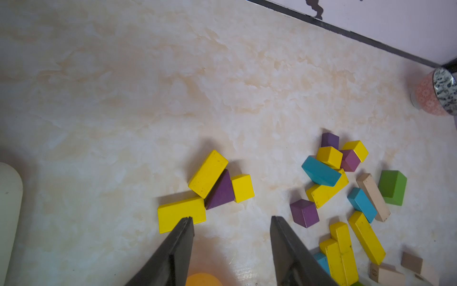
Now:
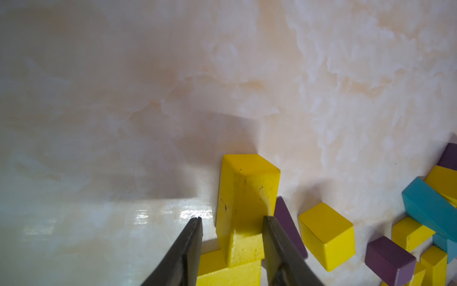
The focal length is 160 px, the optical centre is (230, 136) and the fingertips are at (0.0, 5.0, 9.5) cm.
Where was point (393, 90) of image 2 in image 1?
[266, 109]
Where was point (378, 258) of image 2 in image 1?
[296, 211]
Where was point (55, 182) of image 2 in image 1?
[103, 160]
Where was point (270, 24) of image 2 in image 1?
[192, 91]
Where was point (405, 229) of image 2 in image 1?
[311, 189]
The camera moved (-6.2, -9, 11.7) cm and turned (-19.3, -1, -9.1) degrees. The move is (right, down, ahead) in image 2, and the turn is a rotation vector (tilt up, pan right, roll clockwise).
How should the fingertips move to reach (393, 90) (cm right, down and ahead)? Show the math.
In image 1: (266, 109)
Lens distortion: small
Without the rotation = (266, 109) rotated by (19.3, 1, 9.1) degrees = (282, 55)
Shift in x = 282 - 393 = -111 px
Pixels from centre = 282 - 230 = 52 px
Depth = (focal length · move right - pixels from centre · move ahead) / shift = (160 · (-6.2) - 52 · 11.7) / (-111) = (-992 - 608.4) / (-111) = -1600.4 / (-111) = 14.4 cm
Right of the camera ≈ 14.7 cm
Down from the camera ≈ -3.9 cm
From the fingertips = (right, down, depth) - fingertips = (14.7, -3.9, 14.4) - (0.0, 5.0, 9.5) = (14.7, -8.9, 4.9) cm
Between the fingers? no
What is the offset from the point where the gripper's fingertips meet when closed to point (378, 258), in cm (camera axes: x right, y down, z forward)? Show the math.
In image 1: (296, 211)
Lens distortion: small
Without the rotation = (296, 211) rotated by (19.3, 1, 9.1) degrees = (285, 161)
Shift in y = 161 - 258 = -97 px
Pixels from centre = 161 - 136 = 25 px
Depth = (focal length · move down - pixels from centre · move ahead) / shift = (160 · (-9) - 25 · 11.7) / (-97) = (-1440 - 292.5) / (-97) = -1732.5 / (-97) = 17.9 cm
Right of the camera ≈ 16.5 cm
Down from the camera ≈ 12.9 cm
From the fingertips = (right, down, depth) - fingertips = (16.5, 12.9, 17.9) - (0.0, 5.0, 9.5) = (16.5, 7.9, 8.4) cm
Between the fingers? no
